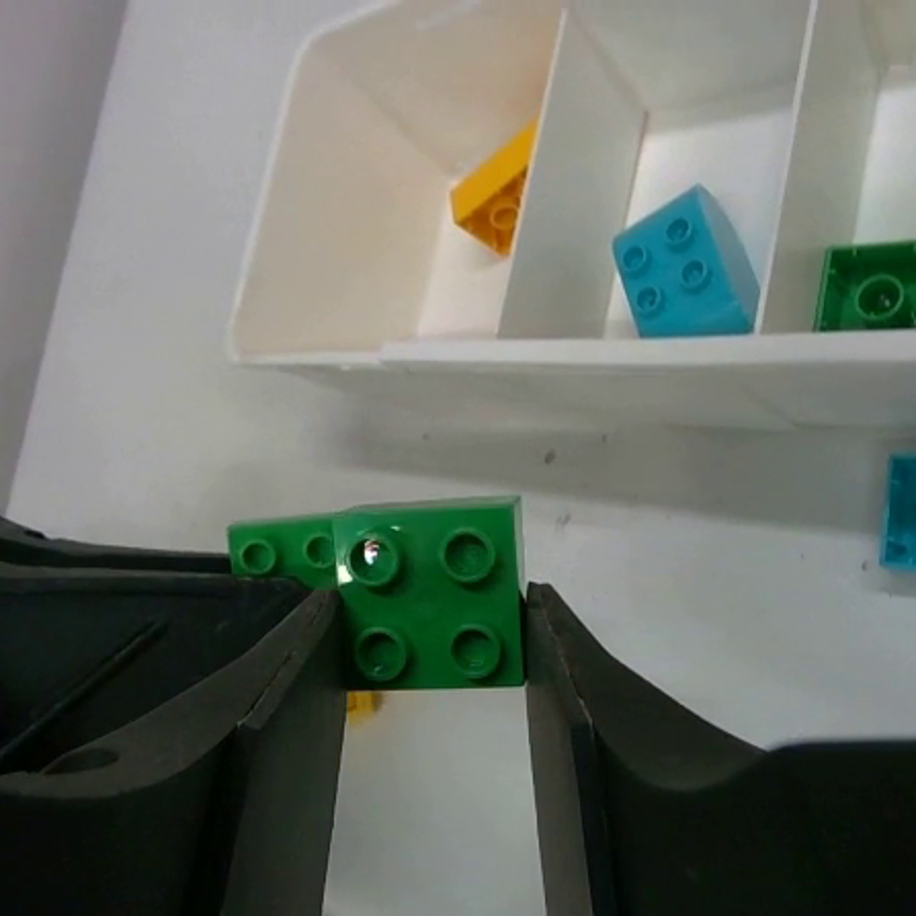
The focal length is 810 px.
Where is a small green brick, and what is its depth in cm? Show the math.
Pixel: (429, 574)
Edge pixels: (425, 504), (433, 686)
Span in the image = √((433 - 425)² + (686 - 504)²) = 182 px
Actual span ≈ 3.0 cm
Distance from the camera = focal length × actual span / span in the image = 810 × 3.0 / 182 = 13.4 cm
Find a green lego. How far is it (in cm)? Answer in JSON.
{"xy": [888, 285], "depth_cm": 22.8}
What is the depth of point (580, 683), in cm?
9.5
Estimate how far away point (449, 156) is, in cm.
37.6
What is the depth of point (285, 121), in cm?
32.6
